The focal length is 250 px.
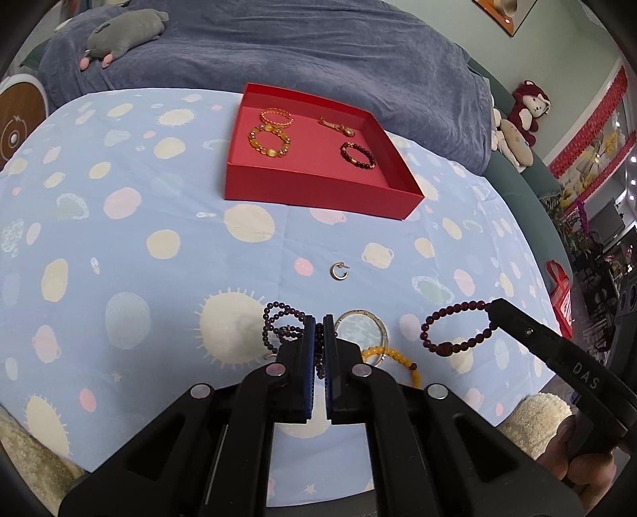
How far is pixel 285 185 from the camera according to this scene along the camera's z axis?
0.239 meters

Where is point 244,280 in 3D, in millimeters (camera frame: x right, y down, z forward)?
(-65, 19, 206)

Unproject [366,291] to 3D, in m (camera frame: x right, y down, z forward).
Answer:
(0.048, 0.033, 0.243)

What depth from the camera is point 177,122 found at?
0.930 ft

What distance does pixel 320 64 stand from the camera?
765 millimetres

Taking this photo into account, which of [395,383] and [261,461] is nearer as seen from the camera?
[261,461]

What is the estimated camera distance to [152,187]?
8.49 inches

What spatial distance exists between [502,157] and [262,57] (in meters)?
1.498

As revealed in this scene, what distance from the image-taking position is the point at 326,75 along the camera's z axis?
721mm

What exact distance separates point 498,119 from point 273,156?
194.2cm

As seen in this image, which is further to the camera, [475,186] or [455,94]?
[455,94]

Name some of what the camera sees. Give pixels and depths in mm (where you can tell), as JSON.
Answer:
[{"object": "cloth", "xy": [159, 207], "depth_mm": 208}, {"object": "purple bead strand", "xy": [277, 314]}, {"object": "dark red bracelet", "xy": [458, 326]}, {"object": "red tray", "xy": [319, 195], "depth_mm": 261}]

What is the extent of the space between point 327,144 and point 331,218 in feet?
0.532

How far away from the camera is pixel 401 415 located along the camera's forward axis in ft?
0.181

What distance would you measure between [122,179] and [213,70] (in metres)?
0.674

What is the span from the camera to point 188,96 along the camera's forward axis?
1.087 ft

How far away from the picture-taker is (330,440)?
0.157 metres
